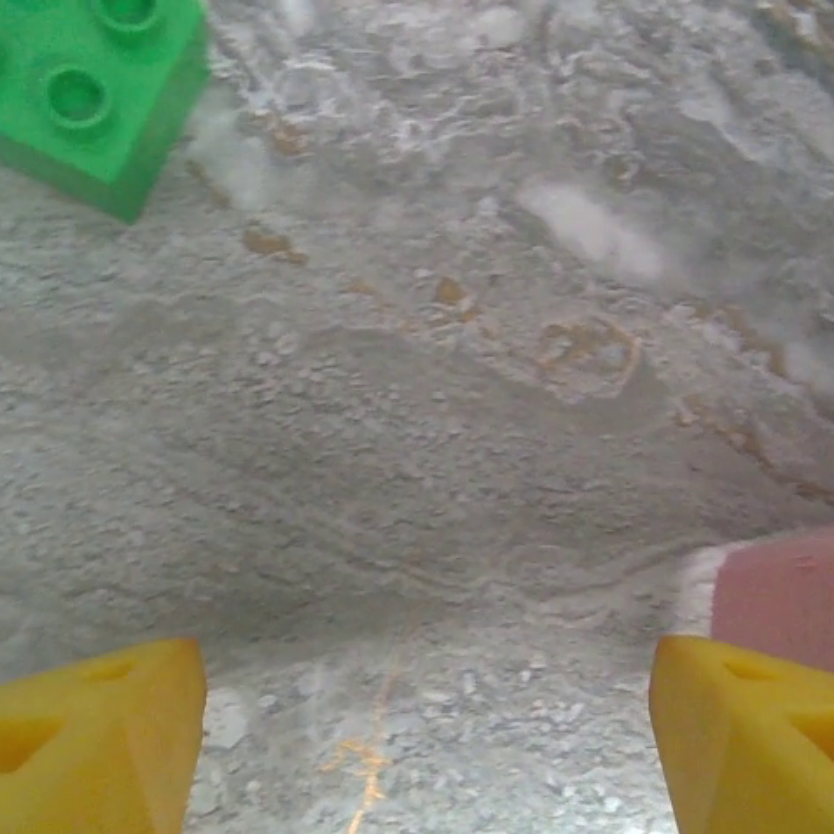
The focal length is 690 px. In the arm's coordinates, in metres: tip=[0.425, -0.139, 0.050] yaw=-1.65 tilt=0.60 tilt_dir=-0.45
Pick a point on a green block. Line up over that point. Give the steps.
Green block: pixel (76, 91)
Going straight down, the gripper lands at: (384, 633)
Offset right in the image ≈ -0.050 m
Offset up in the image ≈ 0.083 m
Image right, in the arm's axes = (cos(yaw), sin(yaw)) = (cos(-1.65), sin(-1.65)) = (-0.079, -0.997)
Image up, in the arm's axes = (-sin(yaw), cos(yaw)) = (0.997, -0.079)
Move = offset right × image right + offset up × image up = -0.050 × (-0.079, -0.997) + 0.083 × (0.997, -0.079) = (0.087, 0.043) m
Target = tip + move = (0.425, -0.139) + (0.087, 0.043) = (0.512, -0.096) m
Distance to move = √(0.087² + 0.043²) = 0.097 m
Lined up to begin with (within 0.02 m)? 0.097 ≥ 0.02, so no
